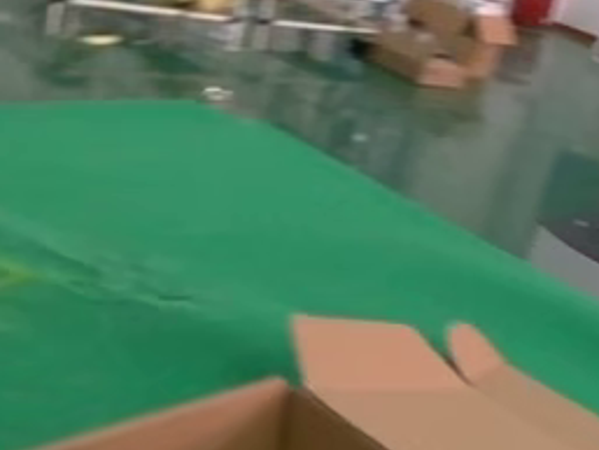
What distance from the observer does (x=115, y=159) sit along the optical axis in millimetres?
805

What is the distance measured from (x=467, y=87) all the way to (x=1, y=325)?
482.6cm

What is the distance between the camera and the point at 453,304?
2.265 feet

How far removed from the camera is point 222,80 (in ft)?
13.961

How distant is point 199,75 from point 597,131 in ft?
6.950

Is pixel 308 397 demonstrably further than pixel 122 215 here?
No

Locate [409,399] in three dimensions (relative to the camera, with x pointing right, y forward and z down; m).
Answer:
(0.062, 0.516, 0.098)

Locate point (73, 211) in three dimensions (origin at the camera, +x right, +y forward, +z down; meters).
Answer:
(-0.159, 0.695, -0.011)

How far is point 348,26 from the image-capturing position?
5368 mm

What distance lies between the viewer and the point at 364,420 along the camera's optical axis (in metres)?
0.440

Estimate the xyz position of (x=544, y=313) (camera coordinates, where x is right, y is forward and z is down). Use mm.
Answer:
(193, 707, 71)

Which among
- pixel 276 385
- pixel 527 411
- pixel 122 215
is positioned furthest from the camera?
pixel 122 215

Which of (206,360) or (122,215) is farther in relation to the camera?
(122,215)

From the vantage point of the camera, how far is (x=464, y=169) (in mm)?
3802

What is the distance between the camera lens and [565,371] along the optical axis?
0.630 m

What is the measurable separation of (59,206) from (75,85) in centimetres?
321.8

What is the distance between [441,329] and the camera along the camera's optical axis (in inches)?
25.62

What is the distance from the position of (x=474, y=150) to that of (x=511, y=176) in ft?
0.998

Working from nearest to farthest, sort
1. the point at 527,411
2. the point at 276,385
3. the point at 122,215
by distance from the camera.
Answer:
1. the point at 276,385
2. the point at 527,411
3. the point at 122,215

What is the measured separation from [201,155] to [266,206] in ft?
0.367

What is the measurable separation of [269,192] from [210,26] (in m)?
4.339

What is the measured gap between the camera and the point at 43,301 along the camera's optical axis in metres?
0.569

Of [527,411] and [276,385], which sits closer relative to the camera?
[276,385]
